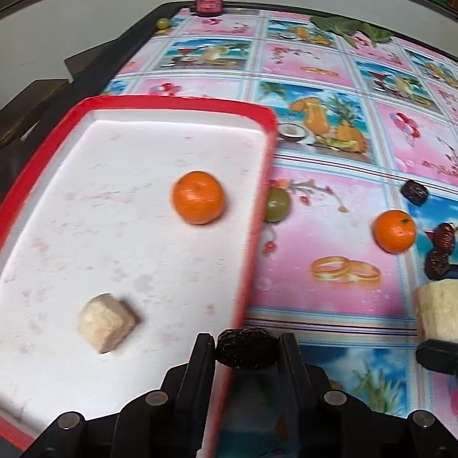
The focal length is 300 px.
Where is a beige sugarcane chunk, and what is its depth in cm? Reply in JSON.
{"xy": [106, 322], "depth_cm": 14.4}
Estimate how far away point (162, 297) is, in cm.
18.3
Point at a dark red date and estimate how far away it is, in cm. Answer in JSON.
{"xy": [245, 347], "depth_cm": 11.7}
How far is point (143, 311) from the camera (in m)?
0.178
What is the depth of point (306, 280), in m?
0.198
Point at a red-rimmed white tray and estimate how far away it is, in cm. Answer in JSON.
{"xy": [19, 258], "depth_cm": 19.0}
